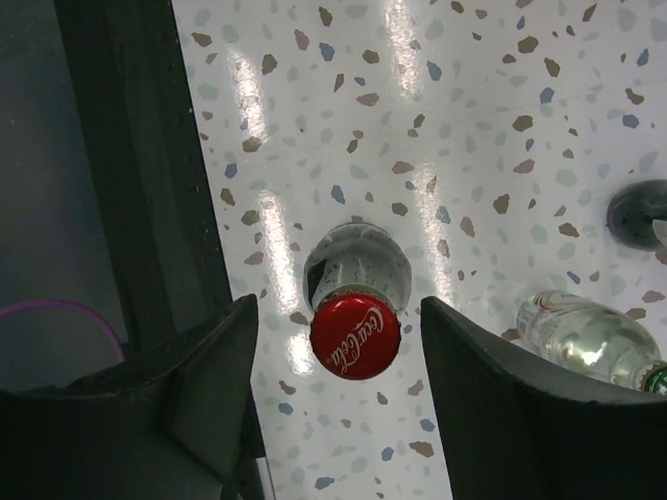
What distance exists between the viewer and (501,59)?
0.379 meters

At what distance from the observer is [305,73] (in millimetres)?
389

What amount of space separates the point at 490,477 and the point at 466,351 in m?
0.026

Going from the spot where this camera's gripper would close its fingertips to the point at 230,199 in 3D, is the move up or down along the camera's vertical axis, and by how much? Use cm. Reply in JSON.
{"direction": "up", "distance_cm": 7.4}

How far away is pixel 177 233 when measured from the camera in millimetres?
405

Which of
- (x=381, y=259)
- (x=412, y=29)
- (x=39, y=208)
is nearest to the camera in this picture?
(x=381, y=259)

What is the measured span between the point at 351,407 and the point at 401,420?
5.2 cm

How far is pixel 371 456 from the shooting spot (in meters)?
0.422

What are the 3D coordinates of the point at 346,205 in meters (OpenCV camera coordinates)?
(0.005, -0.049, 0.399)

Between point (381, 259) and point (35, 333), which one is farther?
point (35, 333)

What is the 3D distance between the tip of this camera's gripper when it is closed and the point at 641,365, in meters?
0.218

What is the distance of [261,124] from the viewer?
1.299 feet

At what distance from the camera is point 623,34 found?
371 millimetres

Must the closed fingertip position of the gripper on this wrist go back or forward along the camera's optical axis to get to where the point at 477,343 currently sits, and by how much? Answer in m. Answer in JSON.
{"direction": "back", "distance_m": 0.052}

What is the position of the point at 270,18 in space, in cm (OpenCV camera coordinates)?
(-6.8, -22.6, 38.6)

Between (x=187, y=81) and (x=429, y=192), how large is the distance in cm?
25.8

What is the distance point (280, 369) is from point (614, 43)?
0.444 meters

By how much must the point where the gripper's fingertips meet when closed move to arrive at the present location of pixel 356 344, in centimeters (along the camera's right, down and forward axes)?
(0.6, 0.8, -2.8)

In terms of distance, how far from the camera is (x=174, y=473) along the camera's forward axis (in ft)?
0.249

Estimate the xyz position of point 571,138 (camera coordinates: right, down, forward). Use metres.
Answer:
(0.216, -0.111, 0.382)

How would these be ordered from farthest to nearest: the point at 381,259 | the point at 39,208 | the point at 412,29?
the point at 39,208, the point at 412,29, the point at 381,259

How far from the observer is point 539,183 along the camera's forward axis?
0.388 meters

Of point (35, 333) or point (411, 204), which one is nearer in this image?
point (411, 204)

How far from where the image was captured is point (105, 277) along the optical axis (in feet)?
1.354

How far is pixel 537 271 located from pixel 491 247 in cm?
5.1

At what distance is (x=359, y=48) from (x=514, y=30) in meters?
0.145
